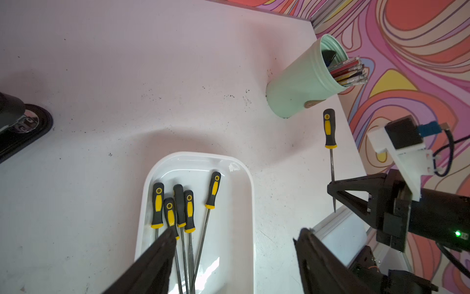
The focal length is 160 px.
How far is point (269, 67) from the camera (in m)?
0.461
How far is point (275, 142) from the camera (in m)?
0.411
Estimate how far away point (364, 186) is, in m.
0.252
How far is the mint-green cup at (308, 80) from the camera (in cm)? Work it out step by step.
Actual size ≈ 10.1 cm
Edge pixels: (293, 61), (324, 99)
Size in the image = √((324 − 293)² + (99 − 61)²) = 49 px
Depth = focal length × actual size / size in the image = 160 × 10.1 / 49 = 33.0 cm
